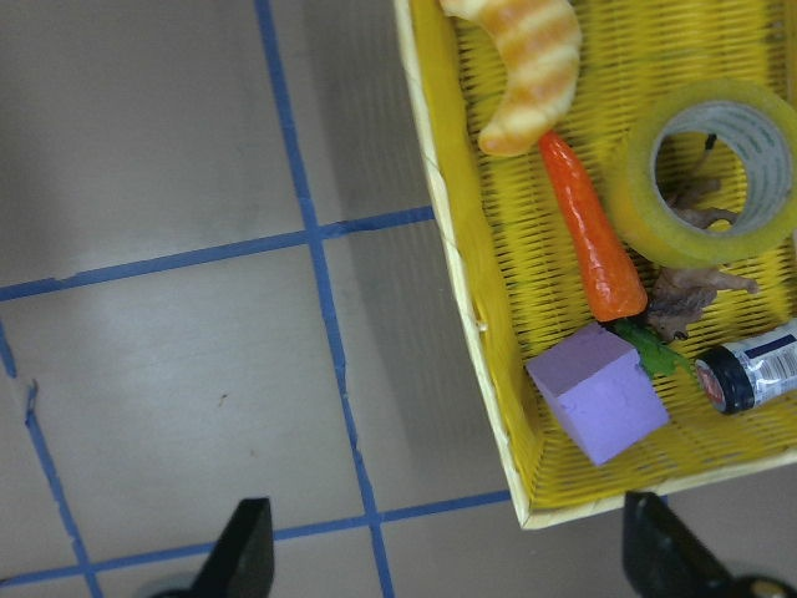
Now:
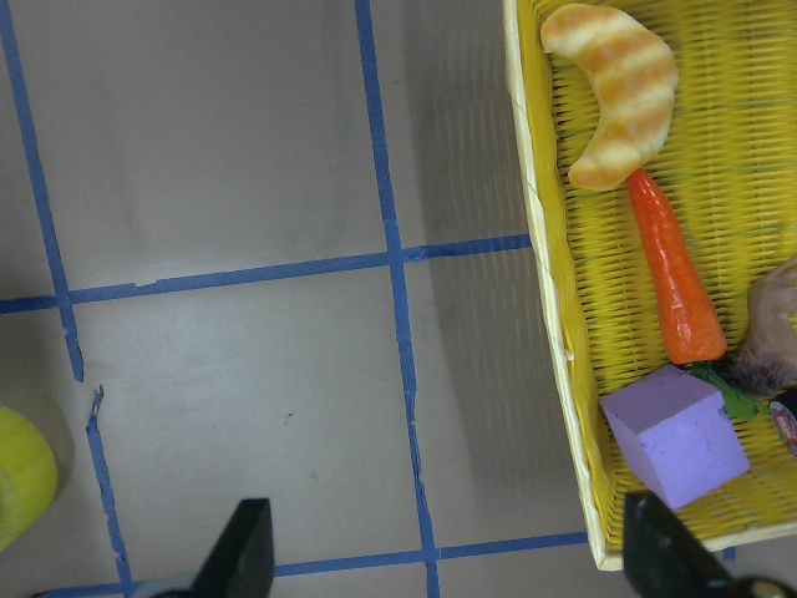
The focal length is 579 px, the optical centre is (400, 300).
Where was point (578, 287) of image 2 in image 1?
[497, 253]
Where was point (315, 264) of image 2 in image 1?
[233, 247]
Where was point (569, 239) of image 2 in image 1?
[485, 207]
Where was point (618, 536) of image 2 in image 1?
[544, 494]
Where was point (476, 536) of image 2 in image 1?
[417, 498]
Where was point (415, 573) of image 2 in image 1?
[361, 537]
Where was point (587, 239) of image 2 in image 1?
[503, 205]
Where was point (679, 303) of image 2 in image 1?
[596, 263]
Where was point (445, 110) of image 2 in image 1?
[350, 81]
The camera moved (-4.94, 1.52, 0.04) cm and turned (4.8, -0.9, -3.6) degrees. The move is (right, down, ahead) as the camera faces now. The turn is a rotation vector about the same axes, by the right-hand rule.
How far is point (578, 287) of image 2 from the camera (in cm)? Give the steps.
Same point in image 1: (497, 253)
Lens distortion: small
Without the rotation = (497, 253) rotated by (-4.8, 0.9, 3.6) degrees = (507, 308)
Shift in x = 507 - 578 = -71 px
Pixels from centre = 507 - 400 = 107 px
Depth = (focal length * move right - pixels from centre * move ahead) / shift = (579 * (-4.94) - 107 * 0.04) / (-71) = (-2860.26 - 4.28) / (-71) = -2864.54 / (-71) = 40.3 cm
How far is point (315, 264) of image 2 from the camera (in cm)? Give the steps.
Same point in image 1: (233, 247)
Lens distortion: small
Without the rotation = (233, 247) rotated by (-4.8, 0.9, 3.6) degrees = (246, 286)
Shift in x = 246 - 315 = -69 px
Pixels from centre = 246 - 400 = -154 px
Depth = (focal length * move right - pixels from centre * move ahead) / shift = (579 * (-4.94) - (-154) * 0.04) / (-69) = (-2860.26 - (-6.16)) / (-69) = -2854.1 / (-69) = 41.4 cm
